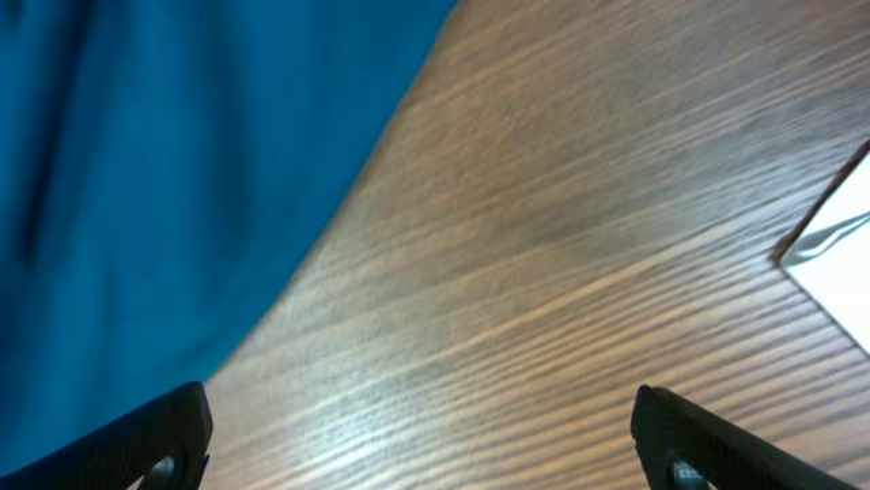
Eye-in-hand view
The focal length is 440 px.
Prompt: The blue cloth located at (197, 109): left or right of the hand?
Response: Pretty sure it's left.

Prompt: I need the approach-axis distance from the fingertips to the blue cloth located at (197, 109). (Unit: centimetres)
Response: 10 centimetres forward.

